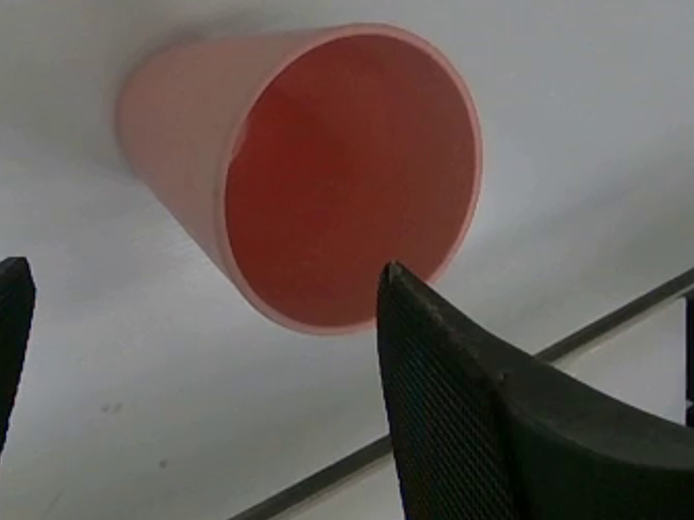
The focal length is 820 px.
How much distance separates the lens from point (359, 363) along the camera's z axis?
413 millimetres

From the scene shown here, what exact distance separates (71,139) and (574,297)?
305mm

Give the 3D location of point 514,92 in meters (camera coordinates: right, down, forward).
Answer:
(0.083, -0.085, 0.418)

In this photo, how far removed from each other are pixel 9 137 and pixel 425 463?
0.759 ft

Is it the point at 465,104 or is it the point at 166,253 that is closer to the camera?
the point at 465,104

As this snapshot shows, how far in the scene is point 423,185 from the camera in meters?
0.261

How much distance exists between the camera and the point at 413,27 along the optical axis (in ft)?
1.224

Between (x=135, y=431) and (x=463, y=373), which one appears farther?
(x=135, y=431)

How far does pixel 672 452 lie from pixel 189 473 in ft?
1.085

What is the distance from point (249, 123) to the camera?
0.330 metres

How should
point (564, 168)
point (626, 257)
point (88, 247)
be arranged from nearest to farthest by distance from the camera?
point (88, 247) → point (564, 168) → point (626, 257)

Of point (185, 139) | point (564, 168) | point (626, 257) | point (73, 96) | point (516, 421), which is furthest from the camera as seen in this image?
point (626, 257)

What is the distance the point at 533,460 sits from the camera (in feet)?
0.245

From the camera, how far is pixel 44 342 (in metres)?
0.319

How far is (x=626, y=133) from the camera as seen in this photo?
472 millimetres

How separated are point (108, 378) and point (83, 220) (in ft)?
0.231

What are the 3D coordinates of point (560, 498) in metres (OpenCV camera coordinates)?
(0.017, 0.019, 0.069)

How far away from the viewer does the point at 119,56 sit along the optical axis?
11.85 inches

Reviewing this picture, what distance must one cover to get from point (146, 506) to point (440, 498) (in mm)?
292

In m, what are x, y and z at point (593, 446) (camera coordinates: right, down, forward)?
(0.020, 0.015, 0.074)

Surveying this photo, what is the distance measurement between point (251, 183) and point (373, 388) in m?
0.146

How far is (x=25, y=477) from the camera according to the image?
0.332 m

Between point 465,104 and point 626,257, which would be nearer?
point 465,104
